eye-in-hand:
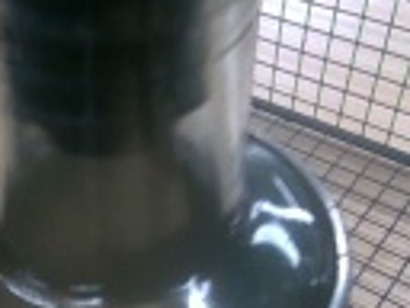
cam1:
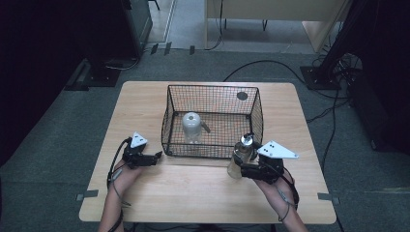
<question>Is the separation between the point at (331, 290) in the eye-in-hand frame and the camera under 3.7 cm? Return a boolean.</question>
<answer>False</answer>
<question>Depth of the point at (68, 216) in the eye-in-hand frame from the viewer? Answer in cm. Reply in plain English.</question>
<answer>Relative to the camera, the point at (68, 216) in the eye-in-hand frame sits at a depth of 7.4 cm.</answer>
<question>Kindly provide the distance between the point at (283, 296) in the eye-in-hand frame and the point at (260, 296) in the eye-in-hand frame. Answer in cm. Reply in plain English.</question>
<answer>The 3D distance between the point at (283, 296) in the eye-in-hand frame and the point at (260, 296) in the eye-in-hand frame comes to 0.3 cm.</answer>
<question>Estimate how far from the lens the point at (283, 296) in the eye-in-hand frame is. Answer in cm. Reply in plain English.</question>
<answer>Measured from the camera, the point at (283, 296) in the eye-in-hand frame is 8.6 cm away.</answer>
